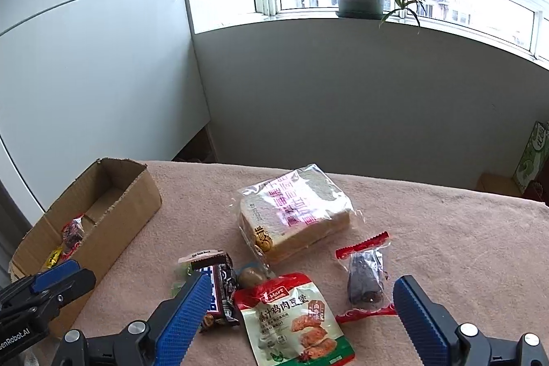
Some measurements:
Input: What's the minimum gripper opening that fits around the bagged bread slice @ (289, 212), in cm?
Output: 11.3 centimetres
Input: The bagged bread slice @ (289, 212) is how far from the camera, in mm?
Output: 249 millimetres
